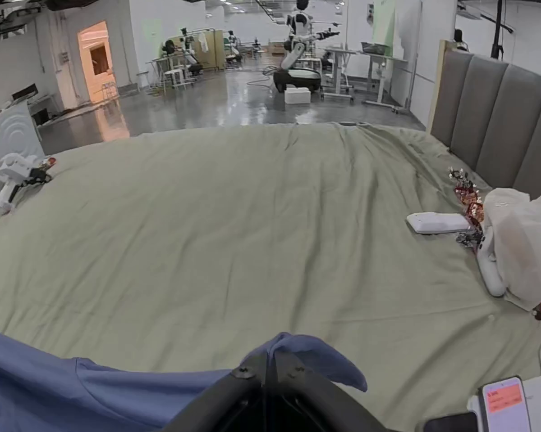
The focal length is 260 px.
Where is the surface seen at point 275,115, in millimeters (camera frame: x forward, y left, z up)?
(2750, -53, 1126)

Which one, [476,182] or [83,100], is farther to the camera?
[83,100]

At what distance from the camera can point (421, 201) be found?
49.0 cm

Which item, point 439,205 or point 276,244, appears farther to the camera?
point 439,205

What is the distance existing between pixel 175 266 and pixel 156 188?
0.273m

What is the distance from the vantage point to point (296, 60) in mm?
3455

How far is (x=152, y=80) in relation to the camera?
558.0 centimetres

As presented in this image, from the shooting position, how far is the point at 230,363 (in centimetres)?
25.7

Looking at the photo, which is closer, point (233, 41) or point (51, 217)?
point (51, 217)

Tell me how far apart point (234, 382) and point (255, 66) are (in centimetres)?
689.3

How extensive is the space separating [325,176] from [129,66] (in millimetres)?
7048

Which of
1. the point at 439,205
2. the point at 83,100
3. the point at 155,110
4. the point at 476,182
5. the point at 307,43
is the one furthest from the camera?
the point at 83,100

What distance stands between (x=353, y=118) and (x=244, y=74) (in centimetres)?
371.4

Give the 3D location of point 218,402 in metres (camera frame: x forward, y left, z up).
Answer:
(0.060, 0.016, -0.053)

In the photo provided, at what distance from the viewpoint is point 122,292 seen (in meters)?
0.338

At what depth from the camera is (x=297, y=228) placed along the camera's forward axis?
0.438 metres

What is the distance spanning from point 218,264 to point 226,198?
17.8cm

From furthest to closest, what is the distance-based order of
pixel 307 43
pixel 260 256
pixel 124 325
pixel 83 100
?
pixel 83 100 > pixel 307 43 > pixel 260 256 > pixel 124 325

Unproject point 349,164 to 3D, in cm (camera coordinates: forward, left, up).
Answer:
(62.1, -19.8, 13.2)

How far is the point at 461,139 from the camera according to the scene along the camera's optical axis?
64.8cm

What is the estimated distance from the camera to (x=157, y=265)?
0.380m

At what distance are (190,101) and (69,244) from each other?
405.5 cm

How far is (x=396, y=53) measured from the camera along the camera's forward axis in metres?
2.689
